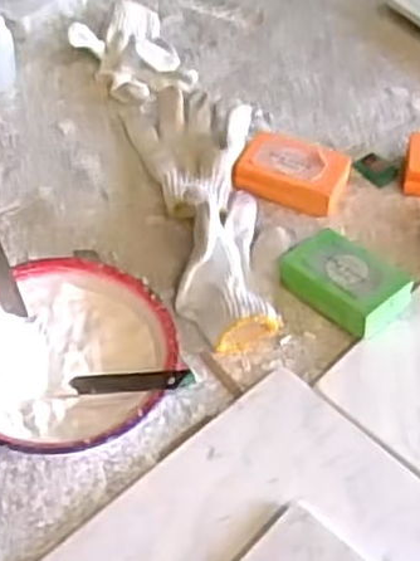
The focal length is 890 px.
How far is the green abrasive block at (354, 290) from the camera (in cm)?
72.9
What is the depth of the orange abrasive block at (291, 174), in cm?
81.3
